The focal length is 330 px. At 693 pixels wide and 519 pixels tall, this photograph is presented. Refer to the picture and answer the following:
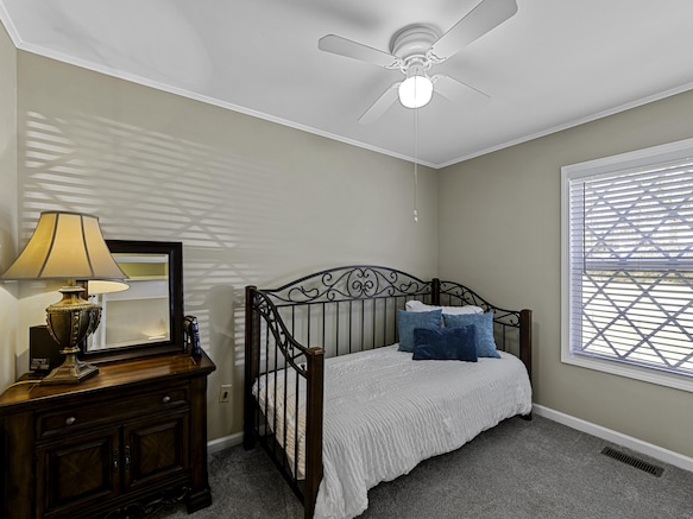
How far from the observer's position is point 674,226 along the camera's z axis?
213 centimetres

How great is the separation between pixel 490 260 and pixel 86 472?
10.7 ft

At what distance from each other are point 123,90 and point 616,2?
262 cm

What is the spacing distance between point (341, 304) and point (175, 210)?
152 centimetres

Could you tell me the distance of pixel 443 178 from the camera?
3736 millimetres

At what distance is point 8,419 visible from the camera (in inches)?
53.7

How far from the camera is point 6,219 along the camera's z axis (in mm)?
1643

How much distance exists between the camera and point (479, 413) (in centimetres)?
217

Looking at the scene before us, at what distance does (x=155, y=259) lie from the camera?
2096 millimetres

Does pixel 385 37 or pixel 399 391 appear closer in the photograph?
pixel 385 37

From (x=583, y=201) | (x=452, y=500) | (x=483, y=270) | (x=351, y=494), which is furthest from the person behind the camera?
(x=483, y=270)

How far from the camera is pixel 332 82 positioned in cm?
210

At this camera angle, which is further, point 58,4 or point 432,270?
point 432,270

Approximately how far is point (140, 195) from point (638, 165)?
336cm

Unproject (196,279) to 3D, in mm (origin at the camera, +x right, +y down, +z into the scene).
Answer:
(-1017, 141, 2278)

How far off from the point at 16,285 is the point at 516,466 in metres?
3.10

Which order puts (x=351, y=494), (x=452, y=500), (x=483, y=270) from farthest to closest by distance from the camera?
(x=483, y=270) > (x=452, y=500) > (x=351, y=494)

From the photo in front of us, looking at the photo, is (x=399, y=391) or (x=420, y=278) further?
(x=420, y=278)

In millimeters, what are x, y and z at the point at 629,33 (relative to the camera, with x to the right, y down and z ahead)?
(1409, -1121, 1619)

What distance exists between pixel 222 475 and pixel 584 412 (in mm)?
2708

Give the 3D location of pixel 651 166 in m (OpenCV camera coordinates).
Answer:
(2.11, -0.64, 2.22)

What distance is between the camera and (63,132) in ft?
6.23

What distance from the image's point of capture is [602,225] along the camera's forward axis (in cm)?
248
